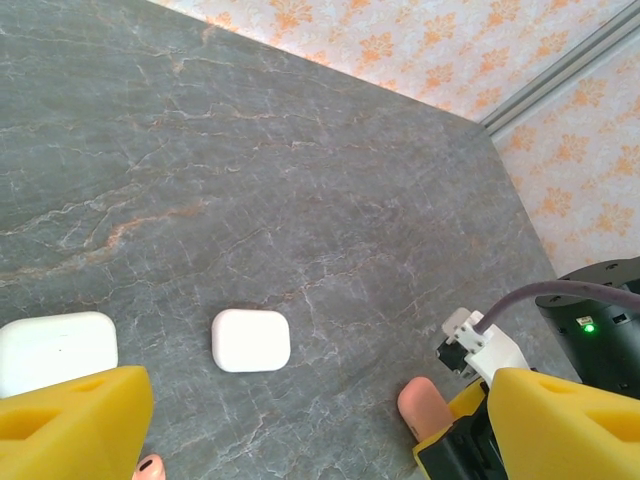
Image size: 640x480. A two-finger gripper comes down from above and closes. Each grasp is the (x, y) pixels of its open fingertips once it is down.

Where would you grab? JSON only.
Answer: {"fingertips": [[244, 301], [249, 389]]}

